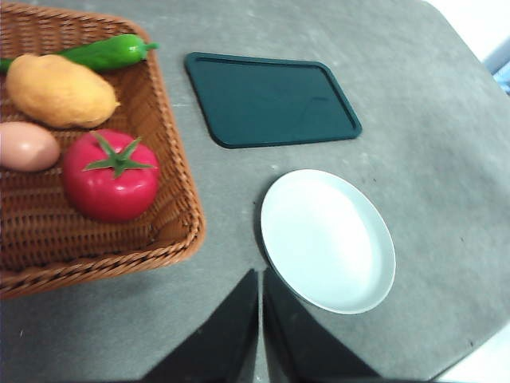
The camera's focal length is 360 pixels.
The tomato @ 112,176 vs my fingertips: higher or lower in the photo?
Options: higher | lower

higher

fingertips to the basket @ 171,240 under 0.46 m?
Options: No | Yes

Yes

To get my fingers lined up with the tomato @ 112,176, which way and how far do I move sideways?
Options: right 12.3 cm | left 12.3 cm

left 12.3 cm

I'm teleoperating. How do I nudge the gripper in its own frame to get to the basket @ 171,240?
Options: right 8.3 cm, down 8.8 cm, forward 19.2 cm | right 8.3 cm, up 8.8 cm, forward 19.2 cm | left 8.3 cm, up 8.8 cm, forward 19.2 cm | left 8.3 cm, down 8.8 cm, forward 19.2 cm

left 8.3 cm, down 8.8 cm, forward 19.2 cm

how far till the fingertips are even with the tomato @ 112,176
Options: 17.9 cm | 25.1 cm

17.9 cm

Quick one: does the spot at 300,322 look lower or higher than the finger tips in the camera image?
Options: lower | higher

lower

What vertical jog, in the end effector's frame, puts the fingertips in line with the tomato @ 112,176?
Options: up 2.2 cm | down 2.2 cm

down 2.2 cm

